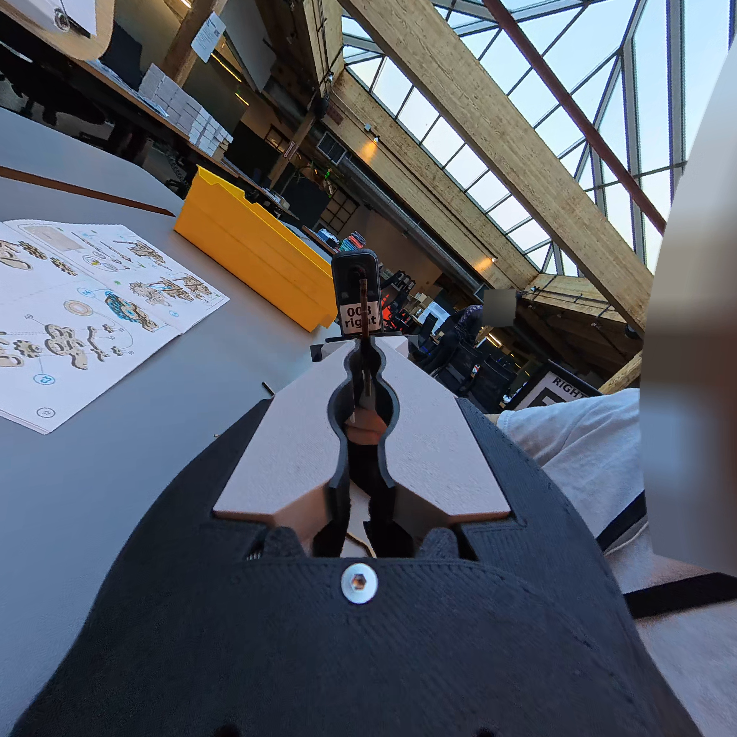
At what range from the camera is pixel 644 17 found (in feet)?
12.464

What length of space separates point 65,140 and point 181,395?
0.547 metres

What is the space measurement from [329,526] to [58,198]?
0.423 m

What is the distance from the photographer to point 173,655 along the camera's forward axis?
4.3cm

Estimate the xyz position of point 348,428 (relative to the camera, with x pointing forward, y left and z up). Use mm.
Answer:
(284, 18, -55)

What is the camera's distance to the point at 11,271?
0.196 metres

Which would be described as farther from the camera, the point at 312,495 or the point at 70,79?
the point at 70,79

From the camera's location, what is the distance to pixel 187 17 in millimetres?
3257

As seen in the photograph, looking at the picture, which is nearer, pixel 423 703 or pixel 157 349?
pixel 423 703

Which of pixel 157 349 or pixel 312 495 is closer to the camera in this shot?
pixel 312 495

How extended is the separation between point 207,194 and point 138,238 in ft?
0.463

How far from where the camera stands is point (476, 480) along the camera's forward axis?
0.071 meters

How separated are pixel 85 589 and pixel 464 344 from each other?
367.3cm

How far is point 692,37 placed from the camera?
11.709 feet

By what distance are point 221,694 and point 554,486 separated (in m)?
0.070

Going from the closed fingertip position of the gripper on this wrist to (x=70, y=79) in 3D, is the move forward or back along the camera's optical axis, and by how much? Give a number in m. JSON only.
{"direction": "forward", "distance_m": 1.412}

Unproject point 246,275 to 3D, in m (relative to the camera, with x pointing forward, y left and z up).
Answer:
(0.511, 0.202, 0.155)

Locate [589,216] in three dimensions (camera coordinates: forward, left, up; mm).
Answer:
(4138, -2962, 2037)

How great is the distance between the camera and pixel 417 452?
0.255ft

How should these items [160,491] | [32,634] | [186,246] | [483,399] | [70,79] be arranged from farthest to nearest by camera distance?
[483,399]
[70,79]
[186,246]
[160,491]
[32,634]

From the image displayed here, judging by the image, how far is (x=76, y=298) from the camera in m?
0.217

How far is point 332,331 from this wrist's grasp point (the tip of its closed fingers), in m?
0.542

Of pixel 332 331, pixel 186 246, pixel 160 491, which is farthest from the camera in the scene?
pixel 332 331

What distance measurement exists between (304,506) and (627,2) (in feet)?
22.296

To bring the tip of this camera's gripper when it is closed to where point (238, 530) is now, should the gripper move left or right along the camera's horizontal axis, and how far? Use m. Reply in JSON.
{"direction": "left", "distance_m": 0.025}

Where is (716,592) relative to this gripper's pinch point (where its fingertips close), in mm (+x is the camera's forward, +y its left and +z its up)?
(57, -237, -166)

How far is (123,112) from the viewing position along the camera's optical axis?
1.914 m
